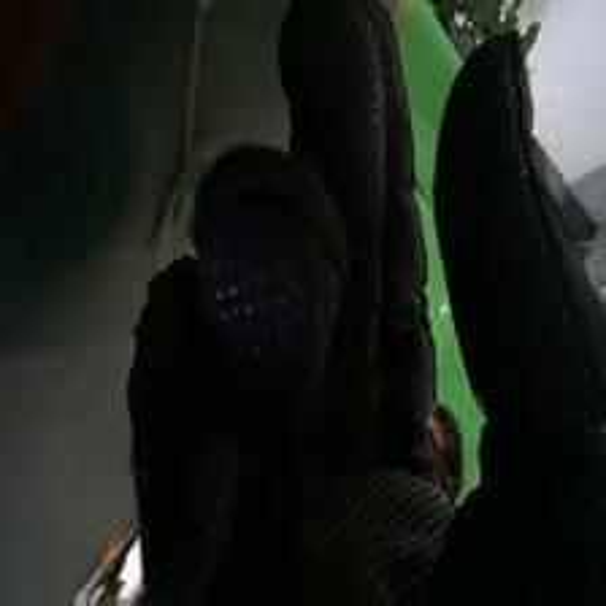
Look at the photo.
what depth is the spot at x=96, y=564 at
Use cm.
20.6 cm from the camera.
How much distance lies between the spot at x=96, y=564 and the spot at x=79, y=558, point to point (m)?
Roughly 0.030 m in a straight line.
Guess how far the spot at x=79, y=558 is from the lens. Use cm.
Looks like 18.1 cm.
